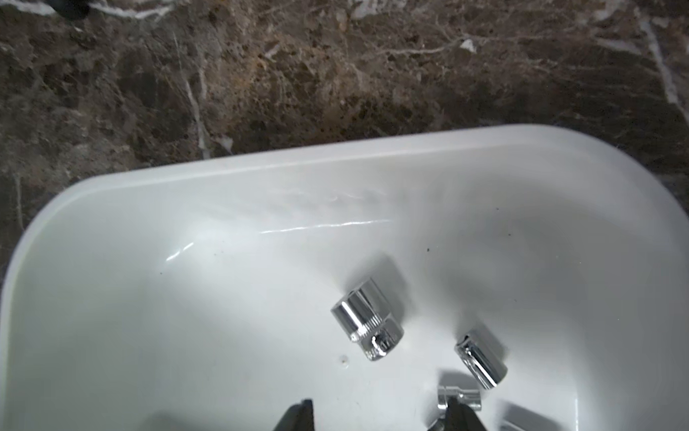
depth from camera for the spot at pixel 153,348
19.2cm.
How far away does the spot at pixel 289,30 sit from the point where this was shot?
20.2cm.
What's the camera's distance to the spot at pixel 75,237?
15.2cm.
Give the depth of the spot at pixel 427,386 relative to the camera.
15.6cm.
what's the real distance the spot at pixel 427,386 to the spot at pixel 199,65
21.1cm.
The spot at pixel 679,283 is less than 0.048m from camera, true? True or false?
False.
